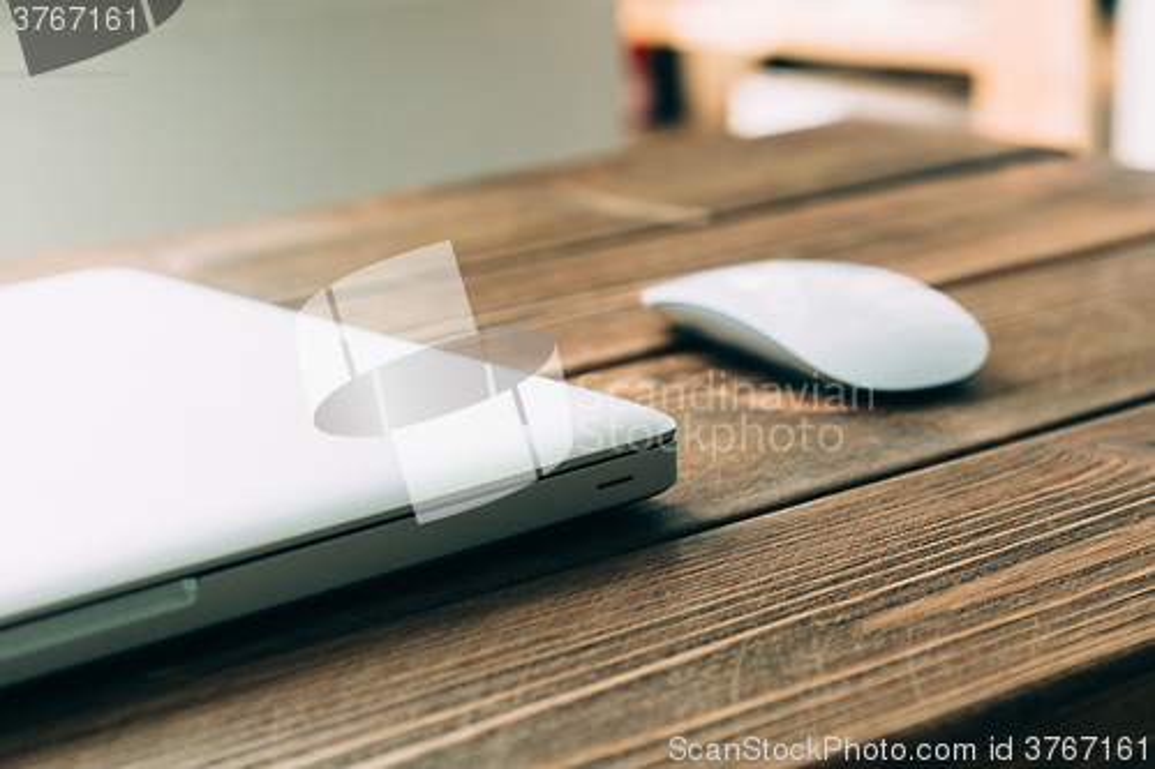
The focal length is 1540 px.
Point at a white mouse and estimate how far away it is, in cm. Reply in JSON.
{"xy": [832, 322], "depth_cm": 46.1}
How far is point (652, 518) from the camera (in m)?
0.39
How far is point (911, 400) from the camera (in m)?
0.45
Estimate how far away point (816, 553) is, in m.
0.38
